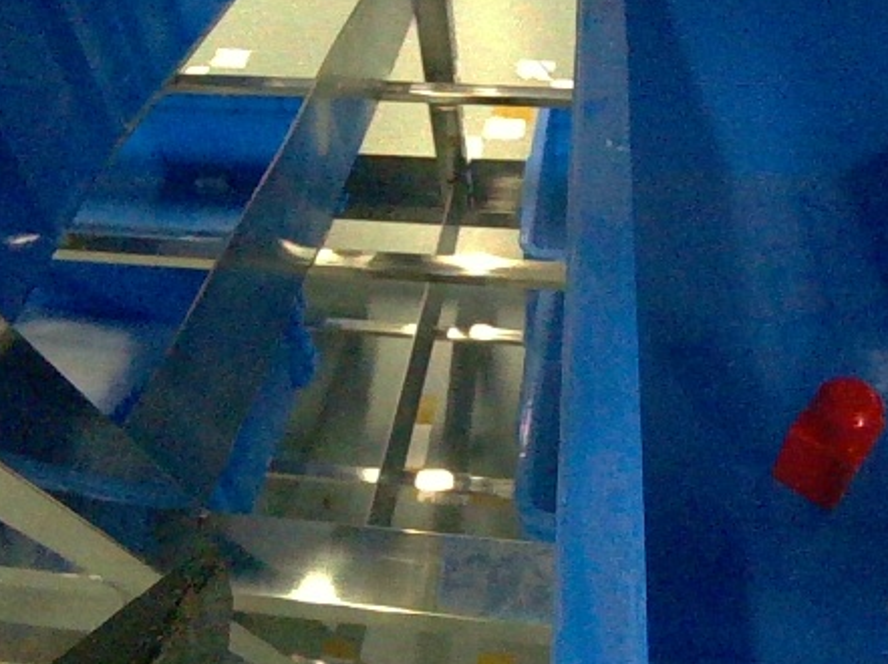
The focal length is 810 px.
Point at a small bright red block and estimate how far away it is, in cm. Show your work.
Location: (828, 441)
Edge pixels: (798, 418), (864, 457)
Span in the image = √((864 - 798)² + (457 - 418)²) = 77 px
Actual span ≈ 3.0 cm
Distance from the camera = focal length × actual span / span in the image = 810 × 3.0 / 77 = 31.6 cm
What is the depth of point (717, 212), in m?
0.486
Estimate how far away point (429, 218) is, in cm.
116.9
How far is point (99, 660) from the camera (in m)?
0.075
